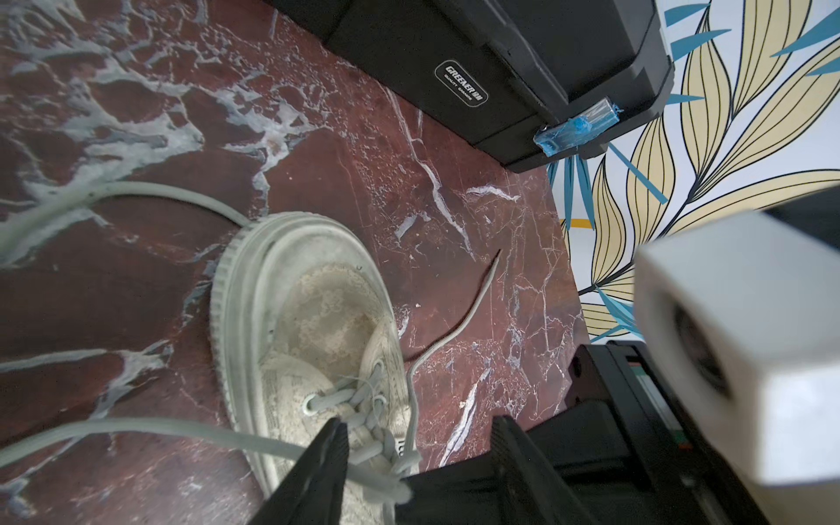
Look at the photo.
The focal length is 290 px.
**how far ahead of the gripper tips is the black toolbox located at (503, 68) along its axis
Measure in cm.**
22 centimetres.

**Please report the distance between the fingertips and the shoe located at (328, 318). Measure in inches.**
3 inches.

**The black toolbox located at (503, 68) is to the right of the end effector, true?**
Yes.

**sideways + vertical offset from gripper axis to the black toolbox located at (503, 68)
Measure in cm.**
7 centimetres right, then 11 centimetres up.

